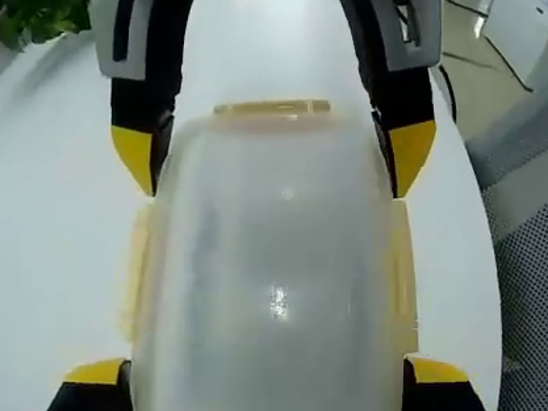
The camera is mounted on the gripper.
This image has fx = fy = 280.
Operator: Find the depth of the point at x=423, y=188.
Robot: 196 millimetres
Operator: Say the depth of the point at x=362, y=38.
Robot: 87 millimetres
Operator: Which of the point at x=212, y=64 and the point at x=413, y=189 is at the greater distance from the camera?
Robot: The point at x=212, y=64
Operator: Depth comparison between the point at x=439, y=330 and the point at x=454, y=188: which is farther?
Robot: The point at x=454, y=188
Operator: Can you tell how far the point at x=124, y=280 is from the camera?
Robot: 184 millimetres
